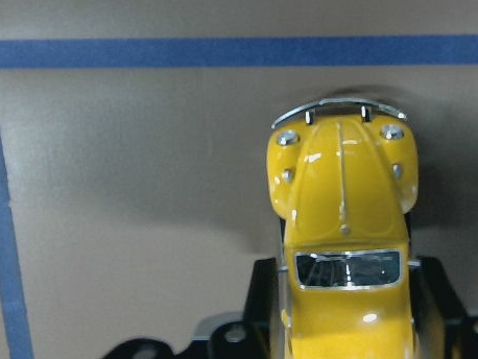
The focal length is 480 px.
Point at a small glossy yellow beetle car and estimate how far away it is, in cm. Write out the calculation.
Position in the image: (340, 197)
Opposite edges: (281, 231), (408, 231)
Size in the image = 408 - 281 = 127 px
Physical size ≈ 3.7 cm
Depth = focal length · physical size / size in the image = 480 · 3.7 / 127 = 14.0 cm
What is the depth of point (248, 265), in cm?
18.3
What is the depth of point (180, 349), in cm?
10.6
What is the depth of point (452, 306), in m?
0.123
